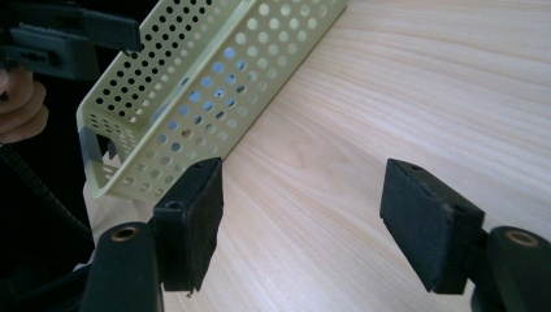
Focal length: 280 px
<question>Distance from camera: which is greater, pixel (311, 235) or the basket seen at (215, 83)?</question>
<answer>basket seen at (215, 83)</answer>
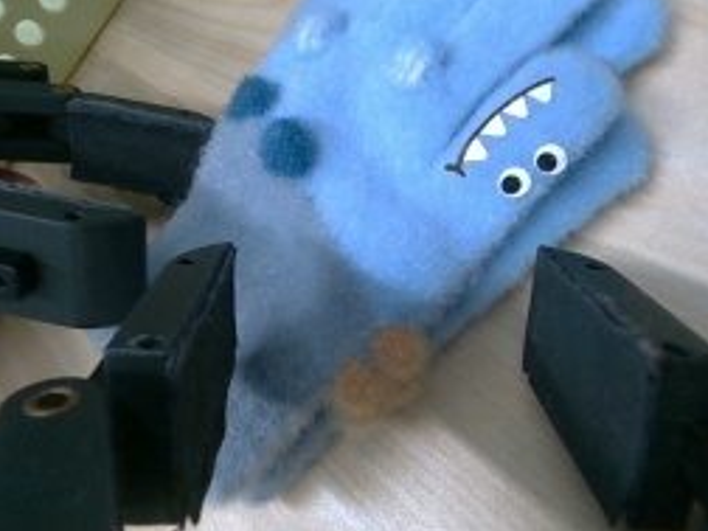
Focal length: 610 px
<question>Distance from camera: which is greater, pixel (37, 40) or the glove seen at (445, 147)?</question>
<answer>pixel (37, 40)</answer>
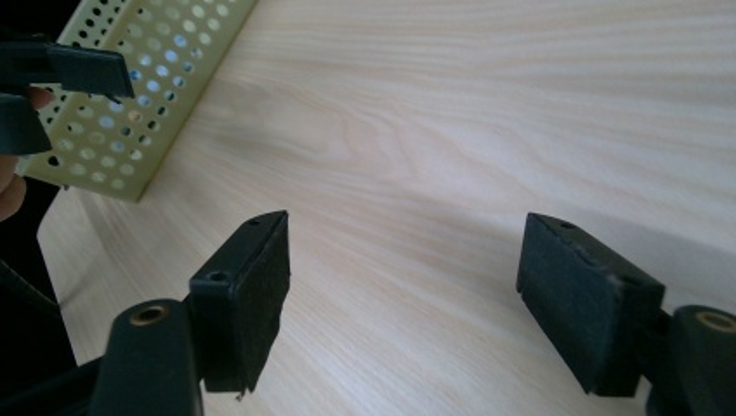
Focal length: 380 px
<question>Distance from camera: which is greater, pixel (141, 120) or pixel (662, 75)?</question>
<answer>pixel (141, 120)</answer>
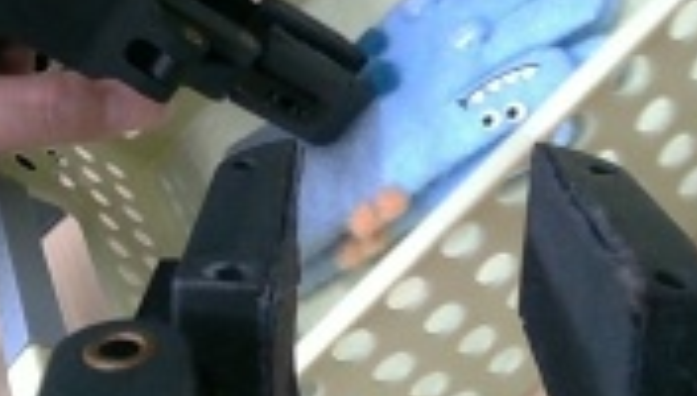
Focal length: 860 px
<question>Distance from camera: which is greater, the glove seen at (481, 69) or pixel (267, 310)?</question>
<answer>glove seen at (481, 69)</answer>
